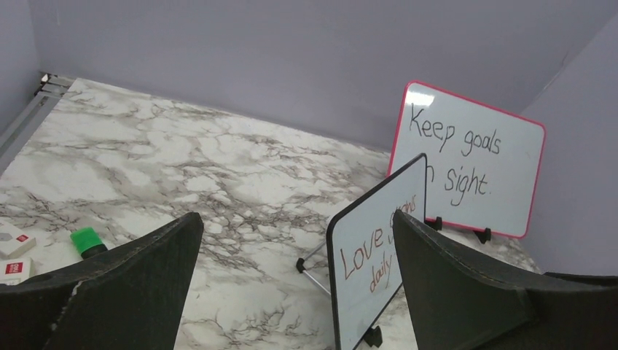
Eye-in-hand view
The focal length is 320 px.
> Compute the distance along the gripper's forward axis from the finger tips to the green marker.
4 in
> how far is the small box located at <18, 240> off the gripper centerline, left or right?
13 in to the left
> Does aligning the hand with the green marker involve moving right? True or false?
False
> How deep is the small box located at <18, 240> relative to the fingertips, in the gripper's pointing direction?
4 in
